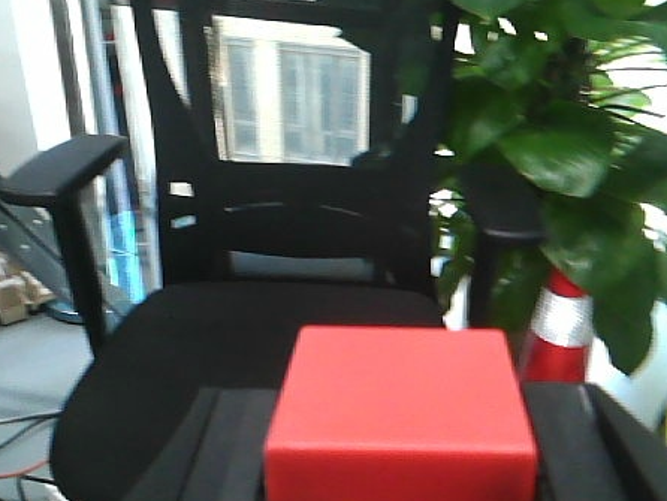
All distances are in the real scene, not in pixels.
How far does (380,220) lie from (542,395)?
1054 mm

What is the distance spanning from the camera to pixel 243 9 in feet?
3.625

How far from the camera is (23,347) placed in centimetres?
183.3

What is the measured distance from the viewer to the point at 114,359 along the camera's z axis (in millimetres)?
1014

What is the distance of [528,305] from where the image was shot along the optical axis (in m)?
1.263

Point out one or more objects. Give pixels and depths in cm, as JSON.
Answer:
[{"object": "red magnetic block", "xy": [401, 492], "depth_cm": 8.6}]

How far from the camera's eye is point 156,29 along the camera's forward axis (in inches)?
44.19

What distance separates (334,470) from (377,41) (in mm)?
1073

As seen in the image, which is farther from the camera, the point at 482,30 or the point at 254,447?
the point at 482,30

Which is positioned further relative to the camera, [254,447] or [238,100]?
[238,100]

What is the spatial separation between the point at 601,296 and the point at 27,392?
1227mm

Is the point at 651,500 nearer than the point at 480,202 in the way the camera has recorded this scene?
Yes

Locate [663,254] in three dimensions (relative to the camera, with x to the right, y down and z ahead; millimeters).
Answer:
(566, 8, 1237)

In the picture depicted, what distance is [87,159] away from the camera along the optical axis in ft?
3.228

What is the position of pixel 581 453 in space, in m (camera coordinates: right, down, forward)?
(0.029, 0.024, 0.086)

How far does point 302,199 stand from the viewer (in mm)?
1154

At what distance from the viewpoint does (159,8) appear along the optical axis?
111.7 cm

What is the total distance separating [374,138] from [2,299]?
1206 millimetres
